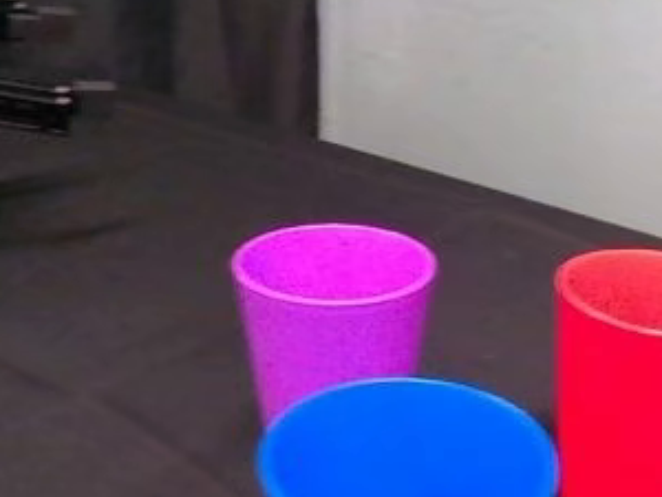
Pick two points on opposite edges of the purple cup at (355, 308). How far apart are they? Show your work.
Physical size ~ 5.9 cm
Endpoints: (245, 331), (429, 294)
Size in the image = sqrt((429 - 245)**2 + (331 - 294)**2) = 188 px
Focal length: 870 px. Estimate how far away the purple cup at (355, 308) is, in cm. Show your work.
Depth = focal length * physical size / size in the image = 870 * 5.9 / 188 = 27.3 cm
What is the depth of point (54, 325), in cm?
40.5
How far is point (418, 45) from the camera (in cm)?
94.2
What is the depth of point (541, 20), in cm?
84.5
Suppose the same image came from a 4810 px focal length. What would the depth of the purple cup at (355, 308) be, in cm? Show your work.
Depth = focal length * physical size / size in the image = 4810 * 5.9 / 188 = 151.0 cm
